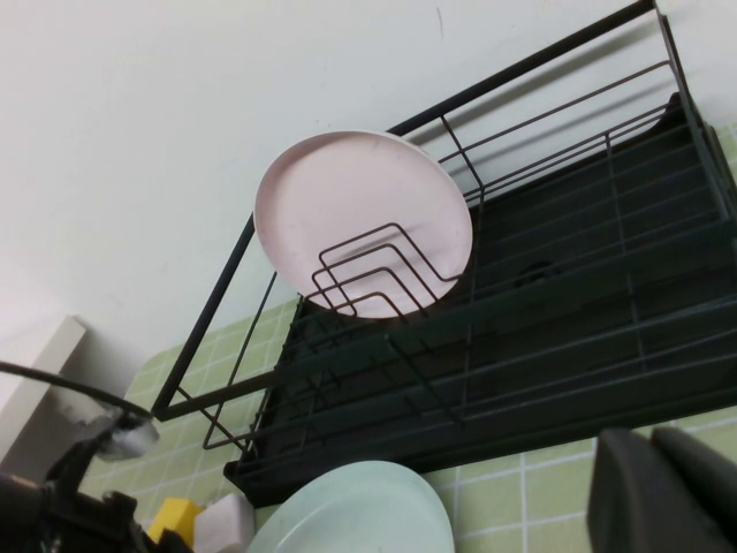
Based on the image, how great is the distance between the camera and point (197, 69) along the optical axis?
0.70 meters

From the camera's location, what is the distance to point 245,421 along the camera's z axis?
0.65 metres

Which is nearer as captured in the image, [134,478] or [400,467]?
[400,467]

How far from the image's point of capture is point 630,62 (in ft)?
2.03

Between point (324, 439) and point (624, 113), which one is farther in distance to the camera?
point (624, 113)

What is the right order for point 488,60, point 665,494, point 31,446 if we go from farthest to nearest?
point 31,446, point 488,60, point 665,494

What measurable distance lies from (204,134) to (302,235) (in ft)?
0.66

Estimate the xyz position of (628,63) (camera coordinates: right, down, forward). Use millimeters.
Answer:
(230, -200, 619)

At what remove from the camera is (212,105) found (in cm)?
71.9

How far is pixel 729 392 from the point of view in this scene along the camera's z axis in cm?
42.0

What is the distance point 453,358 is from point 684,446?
46.2 centimetres

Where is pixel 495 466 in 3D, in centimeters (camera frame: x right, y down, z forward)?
(8.9, 12.0, 48.2)

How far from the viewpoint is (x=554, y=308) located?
1.784ft

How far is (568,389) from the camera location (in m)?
0.47

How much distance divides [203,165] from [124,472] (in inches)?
13.08

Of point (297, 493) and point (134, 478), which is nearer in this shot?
point (297, 493)

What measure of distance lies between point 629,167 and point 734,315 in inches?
8.63

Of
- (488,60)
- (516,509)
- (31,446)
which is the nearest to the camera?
(516,509)

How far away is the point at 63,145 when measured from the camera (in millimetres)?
787

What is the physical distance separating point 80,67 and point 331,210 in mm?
325

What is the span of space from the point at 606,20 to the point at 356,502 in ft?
1.43

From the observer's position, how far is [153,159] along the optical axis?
0.78m

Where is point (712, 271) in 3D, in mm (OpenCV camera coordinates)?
(240, -14, 488)
